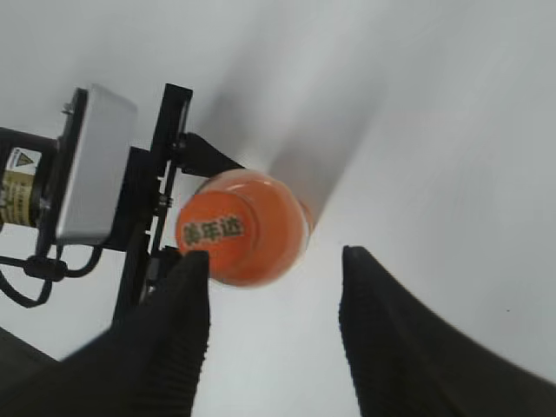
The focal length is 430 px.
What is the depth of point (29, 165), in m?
0.243
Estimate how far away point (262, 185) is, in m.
0.200
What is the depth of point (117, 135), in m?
0.197
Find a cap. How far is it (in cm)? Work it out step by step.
Pixel: (222, 229)
Edge pixels: (186, 205), (249, 252)
Span in the image = sqrt((249 - 186)^2 + (252 - 205)^2) = 79 px
Physical span: about 2.9 cm
Distance from the camera = focal length * physical span / span in the image = 430 * 2.9 / 79 = 15.8 cm
